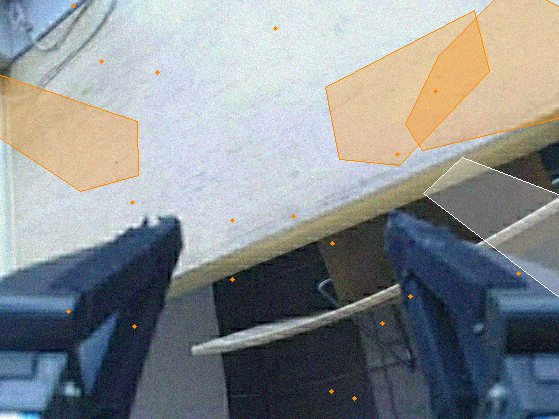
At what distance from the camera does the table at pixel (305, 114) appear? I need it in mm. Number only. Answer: 642
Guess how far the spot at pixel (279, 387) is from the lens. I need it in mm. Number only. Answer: 1336
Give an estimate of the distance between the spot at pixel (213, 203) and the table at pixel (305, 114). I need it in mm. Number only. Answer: 156
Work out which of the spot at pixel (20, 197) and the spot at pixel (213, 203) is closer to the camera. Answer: spot at pixel (213, 203)
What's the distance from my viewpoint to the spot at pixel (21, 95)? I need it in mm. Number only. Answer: 938
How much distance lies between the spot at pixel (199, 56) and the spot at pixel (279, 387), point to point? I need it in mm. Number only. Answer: 874
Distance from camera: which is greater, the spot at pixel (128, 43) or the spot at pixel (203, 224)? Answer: spot at pixel (128, 43)
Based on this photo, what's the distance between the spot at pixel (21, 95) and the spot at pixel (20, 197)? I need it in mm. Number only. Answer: 185
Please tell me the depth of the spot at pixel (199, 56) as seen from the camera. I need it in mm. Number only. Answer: 751
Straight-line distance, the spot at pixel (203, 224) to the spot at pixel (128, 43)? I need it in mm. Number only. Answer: 328
